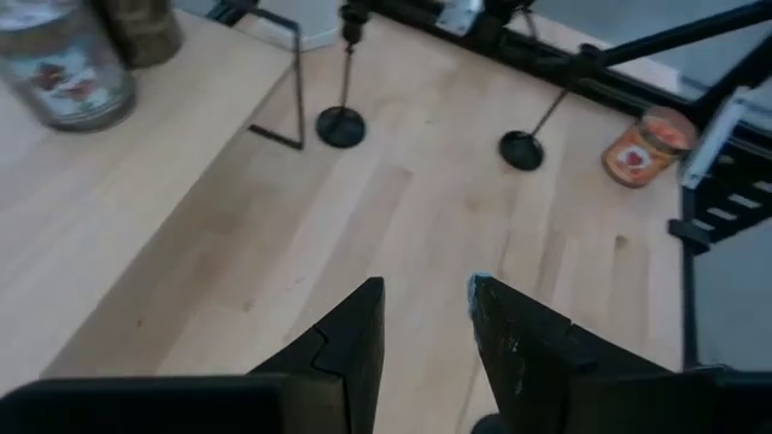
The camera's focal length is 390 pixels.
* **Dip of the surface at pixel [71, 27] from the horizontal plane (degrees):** 88
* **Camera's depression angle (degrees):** 59
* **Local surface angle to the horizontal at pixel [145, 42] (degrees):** 90
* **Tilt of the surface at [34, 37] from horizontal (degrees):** 88
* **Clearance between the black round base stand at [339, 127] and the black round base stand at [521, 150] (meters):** 0.193
